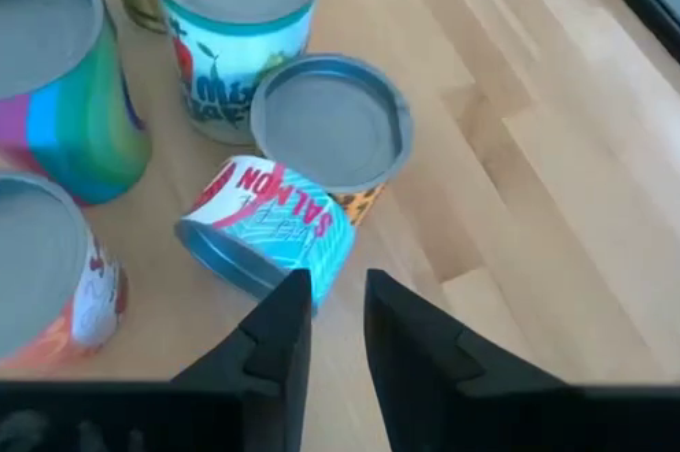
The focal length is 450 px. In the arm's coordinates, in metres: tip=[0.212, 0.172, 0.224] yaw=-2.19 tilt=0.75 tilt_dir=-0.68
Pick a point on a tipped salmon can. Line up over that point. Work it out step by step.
Tipped salmon can: pixel (268, 234)
Spot straight below the gripper: (298, 357)
Error right in the image ~ -0.020 m
Error up in the image ~ 0.025 m
Image right, in the arm's axes = (cos(yaw), sin(yaw)) = (cos(-2.19), sin(-2.19)) = (-0.580, -0.814)
Image up, in the arm's axes = (-sin(yaw), cos(yaw)) = (0.814, -0.580)
Move = error right * image right + error up * image up = -0.020 * (-0.580, -0.814) + 0.025 * (0.814, -0.580) = (0.032, 0.002) m
Goal = tip + move = (0.212, 0.172) + (0.032, 0.002) = (0.244, 0.174) m
Length of the move = sqrt(0.032**2 + 0.002**2) = 0.032 m
Lined up already (within 0.02 m)? 0.032 >= 0.02, so no
